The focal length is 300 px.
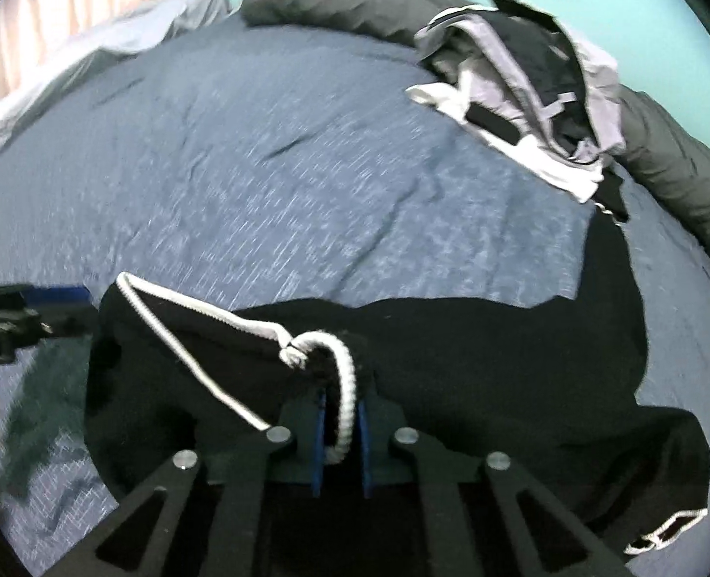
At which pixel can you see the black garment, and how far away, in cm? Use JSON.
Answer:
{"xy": [439, 347], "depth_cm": 19.1}

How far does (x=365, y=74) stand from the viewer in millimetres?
447

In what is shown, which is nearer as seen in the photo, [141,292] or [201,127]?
[141,292]

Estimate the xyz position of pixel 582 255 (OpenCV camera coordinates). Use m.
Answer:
(0.286, -0.045, 0.298)

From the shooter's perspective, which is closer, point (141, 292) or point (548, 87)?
point (141, 292)

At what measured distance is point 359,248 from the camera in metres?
0.253

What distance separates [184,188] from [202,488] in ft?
0.972

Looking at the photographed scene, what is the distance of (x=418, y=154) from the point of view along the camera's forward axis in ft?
1.104

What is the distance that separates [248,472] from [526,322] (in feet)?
0.755

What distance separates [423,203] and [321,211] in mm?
104

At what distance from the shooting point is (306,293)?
0.227 metres

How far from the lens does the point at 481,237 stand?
0.918 feet

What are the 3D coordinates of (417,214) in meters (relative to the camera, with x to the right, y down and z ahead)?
(0.061, -0.071, 0.283)

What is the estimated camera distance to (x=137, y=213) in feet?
0.808

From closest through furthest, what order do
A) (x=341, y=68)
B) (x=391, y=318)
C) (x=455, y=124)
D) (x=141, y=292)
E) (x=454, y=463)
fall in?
1. (x=454, y=463)
2. (x=141, y=292)
3. (x=391, y=318)
4. (x=455, y=124)
5. (x=341, y=68)

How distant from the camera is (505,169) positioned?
1.176 ft

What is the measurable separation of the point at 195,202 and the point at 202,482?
271 mm

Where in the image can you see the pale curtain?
[47, 23]

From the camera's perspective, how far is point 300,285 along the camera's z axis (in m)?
0.230
